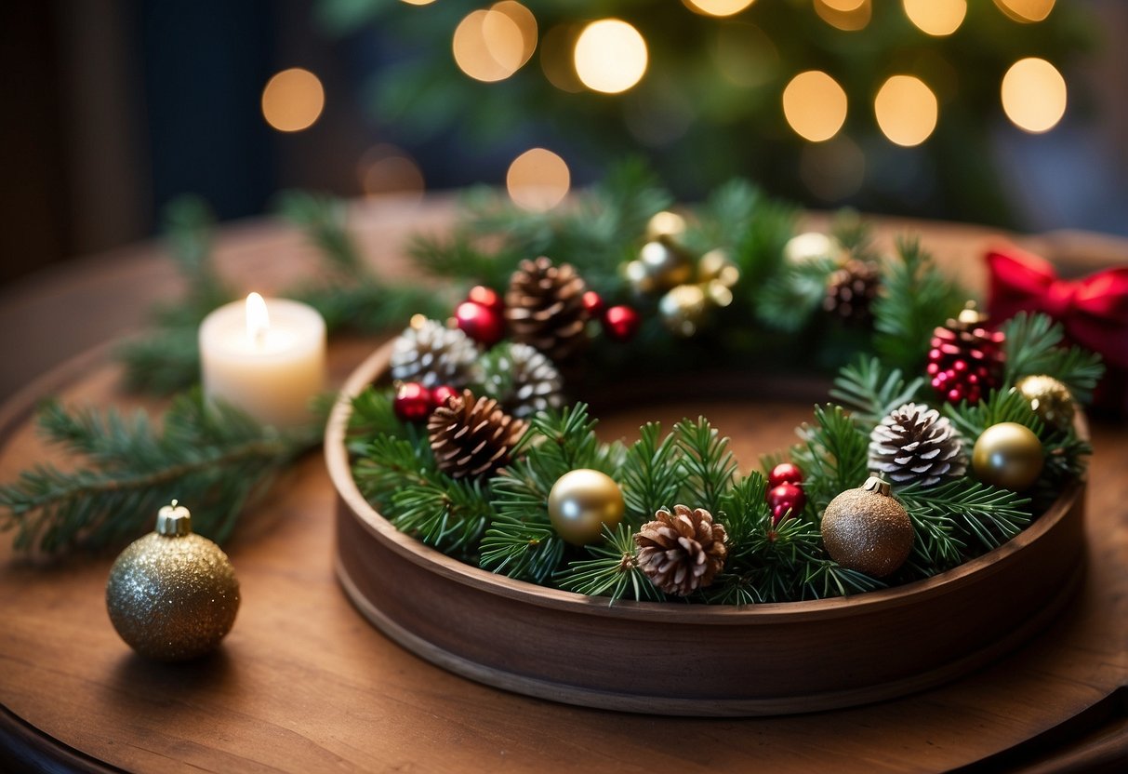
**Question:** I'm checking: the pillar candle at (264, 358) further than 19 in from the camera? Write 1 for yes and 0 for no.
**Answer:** 1

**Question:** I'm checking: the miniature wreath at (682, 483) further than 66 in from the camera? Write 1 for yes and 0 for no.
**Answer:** 0

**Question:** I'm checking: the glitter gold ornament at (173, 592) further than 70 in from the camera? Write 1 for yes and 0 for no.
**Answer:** 0

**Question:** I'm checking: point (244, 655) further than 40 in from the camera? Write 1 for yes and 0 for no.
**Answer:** 0

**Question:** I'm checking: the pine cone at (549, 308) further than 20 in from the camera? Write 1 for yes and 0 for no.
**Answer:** 1

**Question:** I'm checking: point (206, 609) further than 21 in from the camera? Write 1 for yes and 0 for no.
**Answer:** 1

